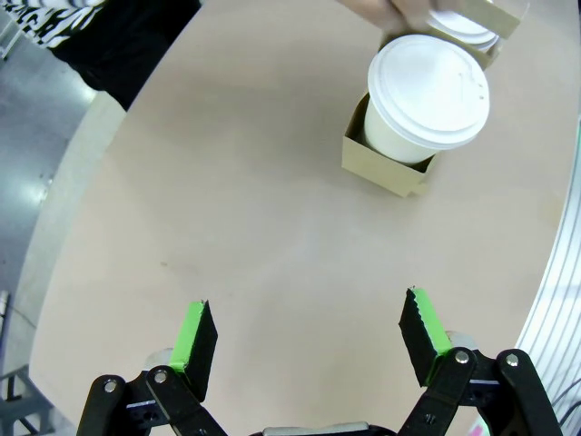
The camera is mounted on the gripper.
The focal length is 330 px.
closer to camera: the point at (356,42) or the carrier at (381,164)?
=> carrier at (381,164)
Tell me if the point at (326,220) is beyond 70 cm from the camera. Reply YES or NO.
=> NO.
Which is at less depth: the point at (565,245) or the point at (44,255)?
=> point at (565,245)
